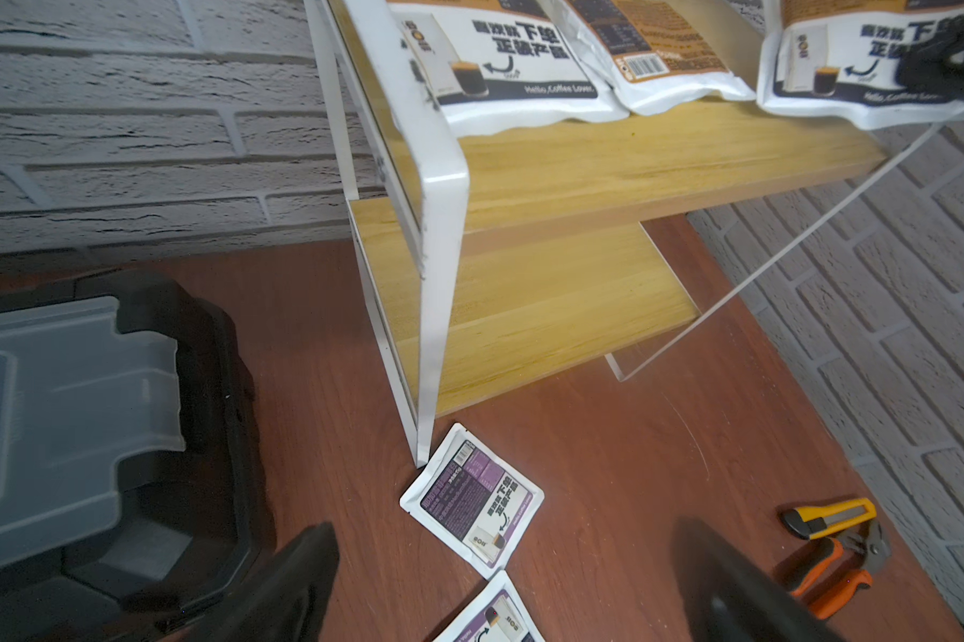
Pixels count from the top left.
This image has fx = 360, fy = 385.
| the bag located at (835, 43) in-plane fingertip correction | Right 7.2 inches and up 5.1 inches |
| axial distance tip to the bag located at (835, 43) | 7.3 inches |
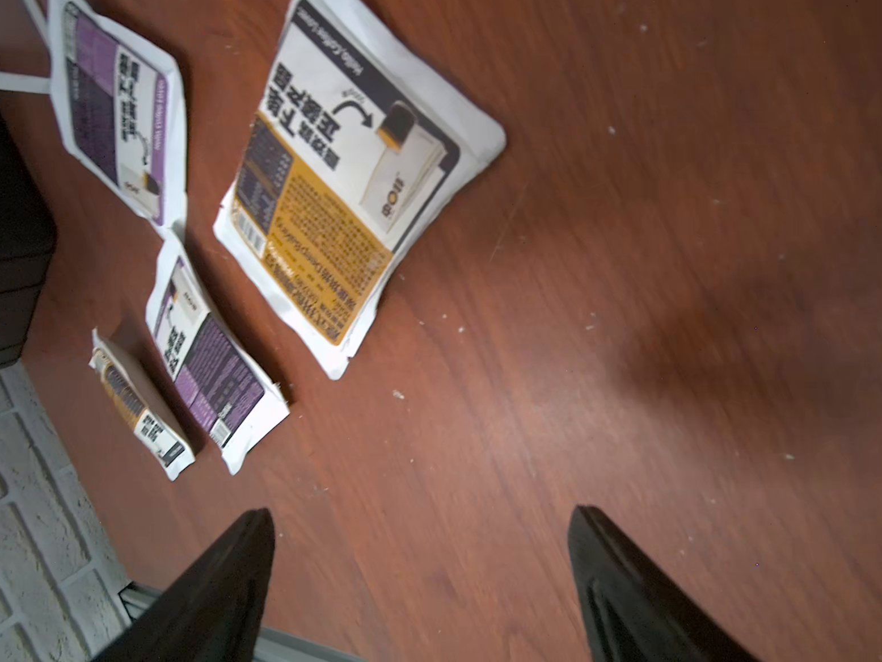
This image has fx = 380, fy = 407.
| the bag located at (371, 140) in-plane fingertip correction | Left 0.7 inches and up 3.1 inches |
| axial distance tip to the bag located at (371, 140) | 3.0 inches |
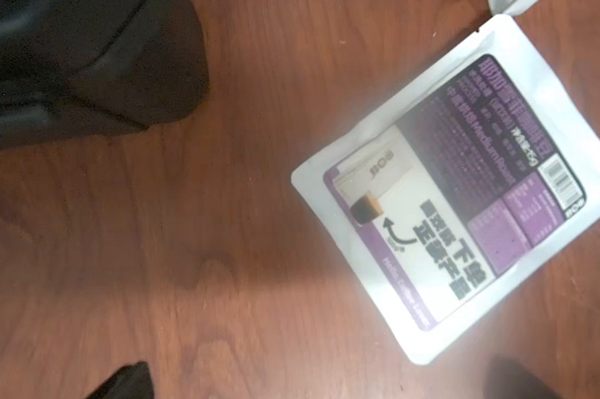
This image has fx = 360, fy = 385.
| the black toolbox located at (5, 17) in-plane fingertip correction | Left 1.8 inches and up 3.3 inches |
